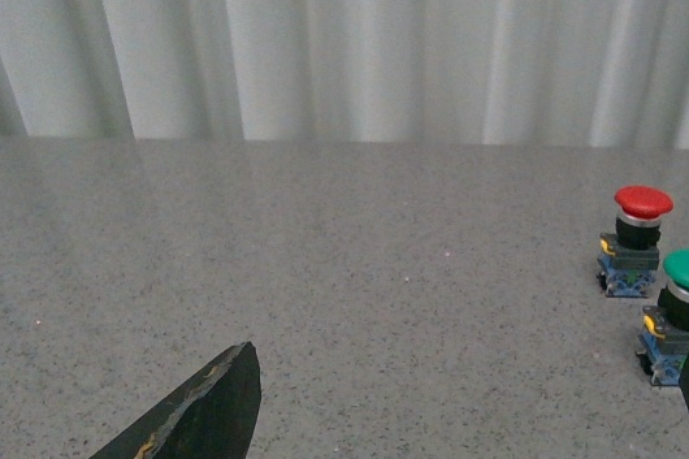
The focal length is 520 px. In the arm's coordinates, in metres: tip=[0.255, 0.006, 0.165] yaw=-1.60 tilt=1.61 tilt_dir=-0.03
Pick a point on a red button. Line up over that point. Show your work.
Red button: pixel (642, 202)
Going straight down, the gripper lands: below the picture
Gap right in the picture ≈ 0.146 m
Gap up in the picture ≈ 0.243 m
Picture right, in the arm's axes = (cos(yaw), sin(yaw)) = (cos(-1.60), sin(-1.60)) = (-0.029, -1.000)
Picture up, in the arm's axes = (-sin(yaw), cos(yaw)) = (1.000, -0.029)
Move = gap right · picture right + gap up · picture up = 0.146 · (-0.029, -1.000) + 0.243 · (1.000, -0.029) = (0.239, -0.153) m
New position = tip + move = (0.255, 0.006) + (0.239, -0.153) = (0.494, -0.147) m
Length of the move = √(0.239² + (-0.153)²) = 0.284 m
Lined up before moving (within 0.02 m)? 0.284 ≥ 0.02, so no
